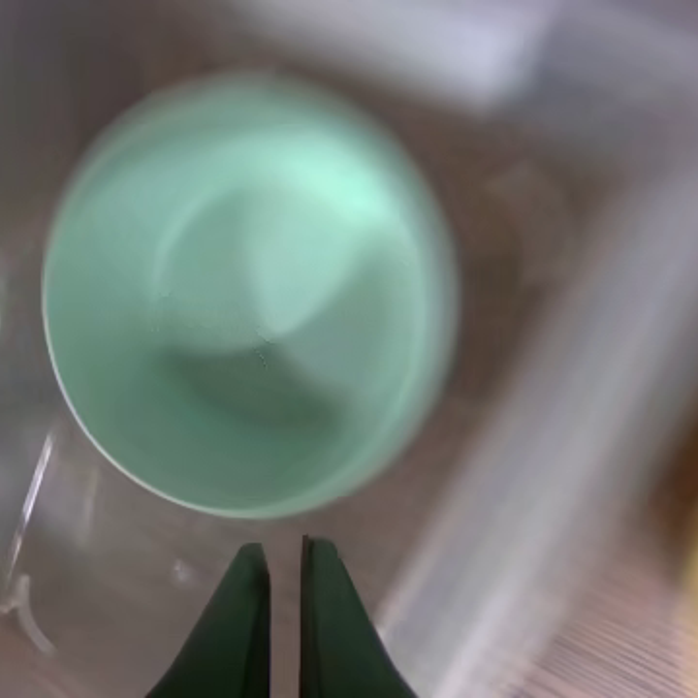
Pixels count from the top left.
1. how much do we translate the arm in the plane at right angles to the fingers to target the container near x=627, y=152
Right: 0.113 metres; up: 0.045 metres.
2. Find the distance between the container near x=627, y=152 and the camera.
0.199 metres.
